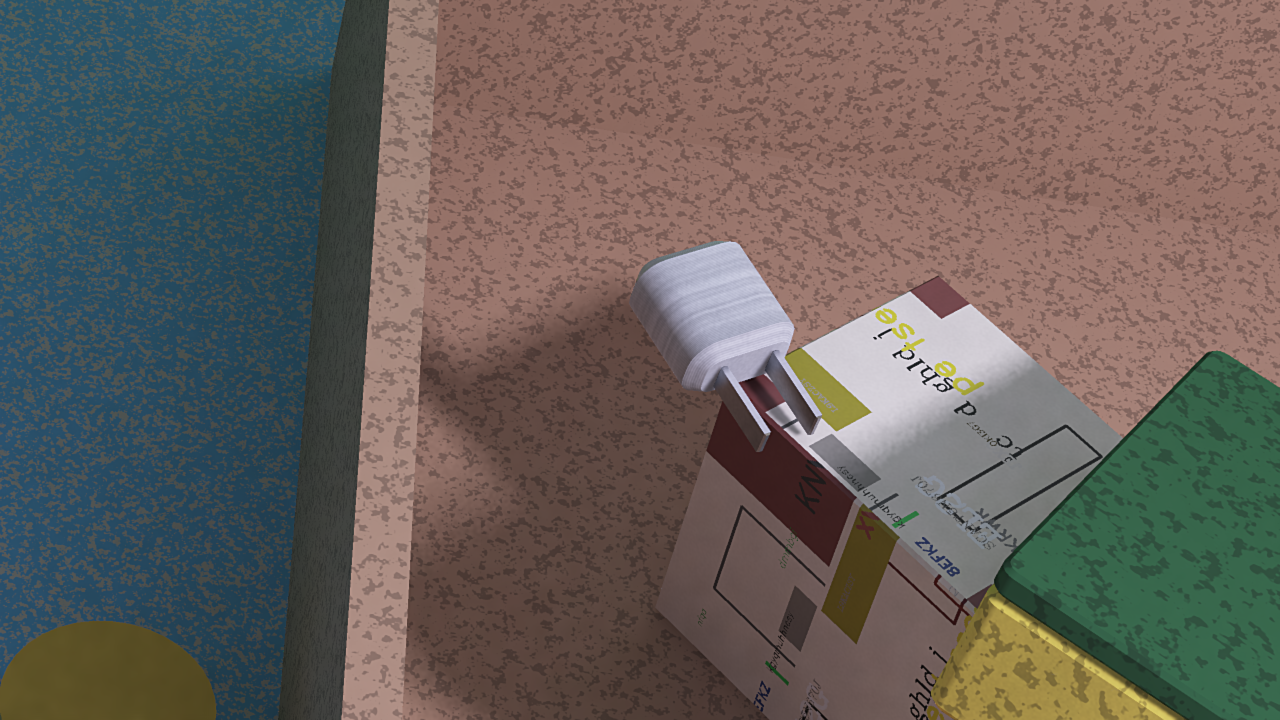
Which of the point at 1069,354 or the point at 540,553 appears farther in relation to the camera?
the point at 1069,354

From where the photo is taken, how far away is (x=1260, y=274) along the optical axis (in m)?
0.930

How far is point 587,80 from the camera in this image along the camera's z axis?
0.905 m

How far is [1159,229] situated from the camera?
36.80 inches

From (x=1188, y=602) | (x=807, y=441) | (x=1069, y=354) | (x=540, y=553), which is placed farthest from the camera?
(x=1069, y=354)

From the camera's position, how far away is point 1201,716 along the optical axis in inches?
25.28

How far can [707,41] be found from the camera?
2.940 feet

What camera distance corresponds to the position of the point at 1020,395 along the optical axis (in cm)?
77.2

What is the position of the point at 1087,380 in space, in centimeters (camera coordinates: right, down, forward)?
(10.9, 0.5, 88.9)

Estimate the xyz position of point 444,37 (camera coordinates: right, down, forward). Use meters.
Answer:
(-0.048, -0.079, 0.895)

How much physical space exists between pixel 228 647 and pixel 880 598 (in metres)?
0.141

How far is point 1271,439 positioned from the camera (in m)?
0.721

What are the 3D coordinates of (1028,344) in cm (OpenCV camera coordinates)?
(9.5, -0.4, 89.3)

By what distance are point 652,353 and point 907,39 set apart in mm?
105

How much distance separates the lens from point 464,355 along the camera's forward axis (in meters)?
0.849

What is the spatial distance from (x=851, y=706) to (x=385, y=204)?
0.151m

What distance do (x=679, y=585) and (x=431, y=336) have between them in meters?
0.097

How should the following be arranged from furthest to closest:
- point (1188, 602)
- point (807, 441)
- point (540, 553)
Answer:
point (540, 553) → point (807, 441) → point (1188, 602)

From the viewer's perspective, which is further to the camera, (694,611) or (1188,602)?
(694,611)

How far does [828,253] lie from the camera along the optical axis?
90.1 cm

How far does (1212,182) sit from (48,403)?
0.305 m
